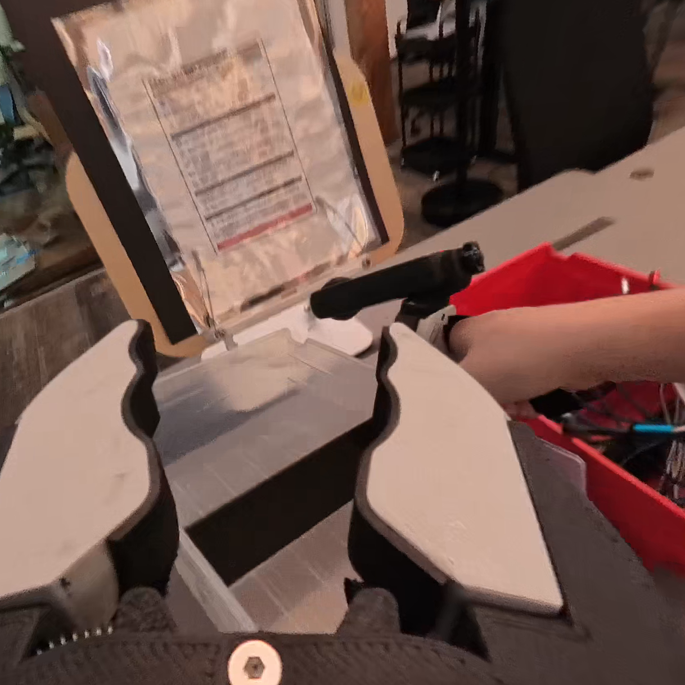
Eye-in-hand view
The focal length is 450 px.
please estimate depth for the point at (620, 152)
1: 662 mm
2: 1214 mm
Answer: 2
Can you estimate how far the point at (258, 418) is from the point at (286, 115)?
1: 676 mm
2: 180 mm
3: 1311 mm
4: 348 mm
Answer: 4
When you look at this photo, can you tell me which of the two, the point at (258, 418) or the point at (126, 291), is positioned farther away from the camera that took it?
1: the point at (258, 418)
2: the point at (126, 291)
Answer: 1
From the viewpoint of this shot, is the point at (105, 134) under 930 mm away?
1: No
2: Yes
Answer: 2
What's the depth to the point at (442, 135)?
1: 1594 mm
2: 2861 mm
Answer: 2
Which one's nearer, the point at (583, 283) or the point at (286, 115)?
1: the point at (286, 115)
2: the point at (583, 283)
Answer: 1
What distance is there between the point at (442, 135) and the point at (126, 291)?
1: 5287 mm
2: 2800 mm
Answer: 2
